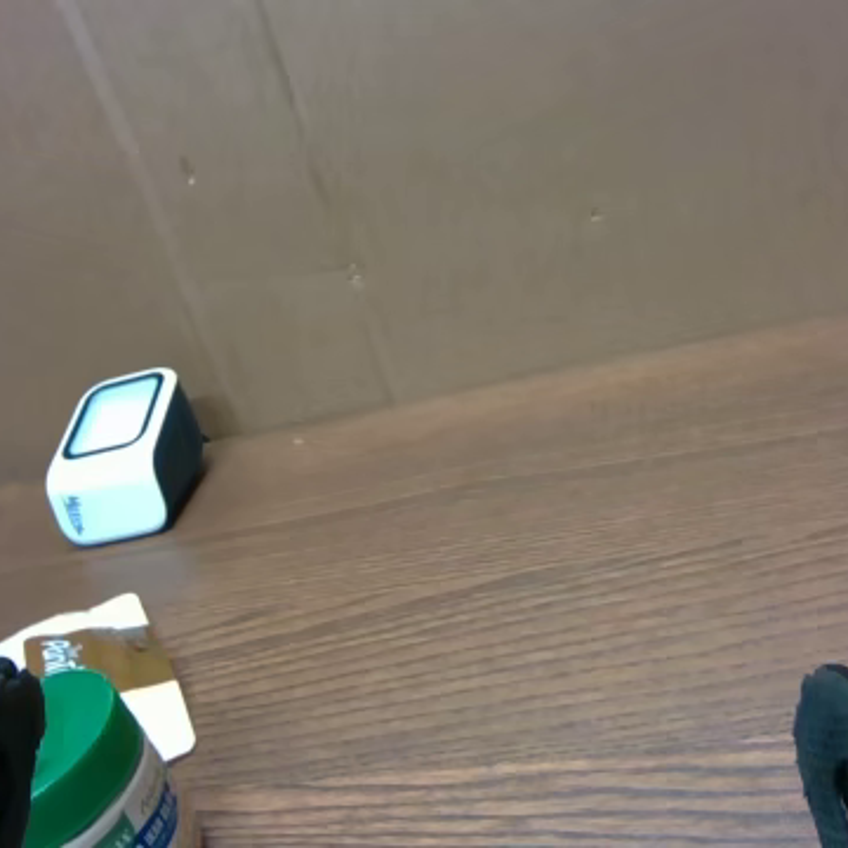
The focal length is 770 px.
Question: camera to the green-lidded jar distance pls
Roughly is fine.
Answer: about 25 cm

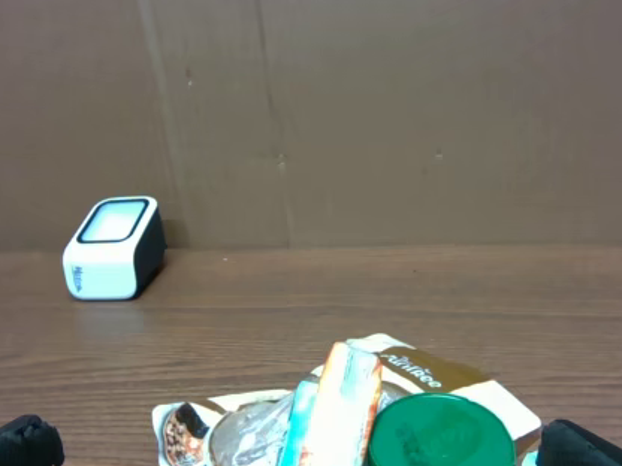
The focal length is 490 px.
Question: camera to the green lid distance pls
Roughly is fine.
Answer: about 21 cm

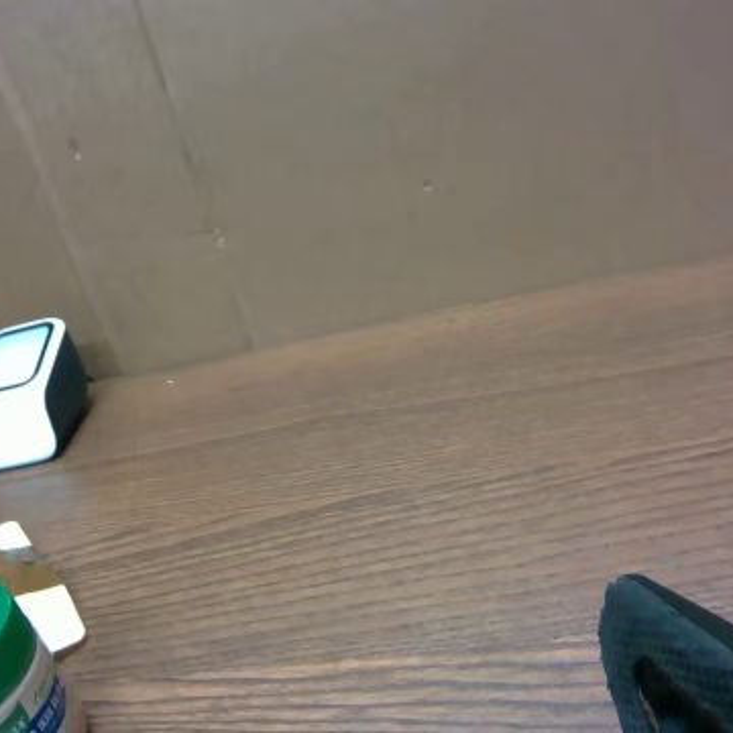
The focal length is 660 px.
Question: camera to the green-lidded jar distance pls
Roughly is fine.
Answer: about 25 cm

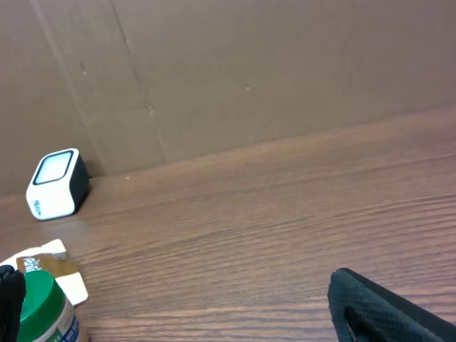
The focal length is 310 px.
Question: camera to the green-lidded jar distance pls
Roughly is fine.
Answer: about 25 cm

